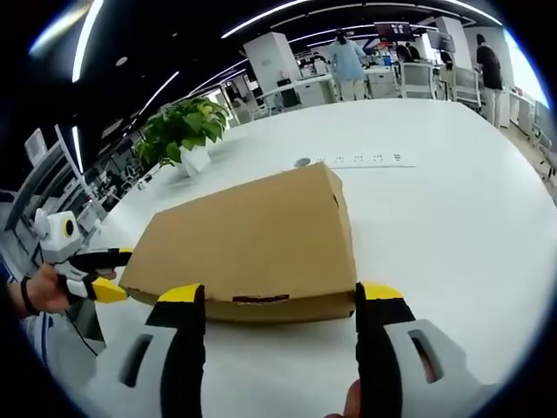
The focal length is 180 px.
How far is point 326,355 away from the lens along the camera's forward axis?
126mm

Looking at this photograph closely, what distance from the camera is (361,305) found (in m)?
0.081

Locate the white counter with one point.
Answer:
(452,226)

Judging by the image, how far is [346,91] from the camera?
80.97 inches

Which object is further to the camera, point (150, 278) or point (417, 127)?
point (417, 127)

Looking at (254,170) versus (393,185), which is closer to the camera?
(393,185)

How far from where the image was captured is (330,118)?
1.938 feet

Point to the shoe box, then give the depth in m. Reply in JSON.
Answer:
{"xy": [248, 248], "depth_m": 0.134}

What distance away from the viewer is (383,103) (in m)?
0.584

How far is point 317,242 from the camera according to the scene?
11.7 cm

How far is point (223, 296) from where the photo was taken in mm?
109

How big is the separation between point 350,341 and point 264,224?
0.461ft

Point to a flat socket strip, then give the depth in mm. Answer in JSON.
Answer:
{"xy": [361, 160], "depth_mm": 337}

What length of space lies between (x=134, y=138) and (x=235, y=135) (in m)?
5.993

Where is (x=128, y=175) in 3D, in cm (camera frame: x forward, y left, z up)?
(405.8, 451.3, 90.8)

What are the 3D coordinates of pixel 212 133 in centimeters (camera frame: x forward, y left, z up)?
(60.7, 24.5, 26.5)

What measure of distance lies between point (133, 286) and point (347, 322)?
237 mm

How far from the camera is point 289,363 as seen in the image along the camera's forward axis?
13.1cm

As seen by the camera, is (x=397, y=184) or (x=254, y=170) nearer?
(x=397, y=184)

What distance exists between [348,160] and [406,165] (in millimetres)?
123

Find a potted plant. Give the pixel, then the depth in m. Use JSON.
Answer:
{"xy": [182, 131], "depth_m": 0.510}
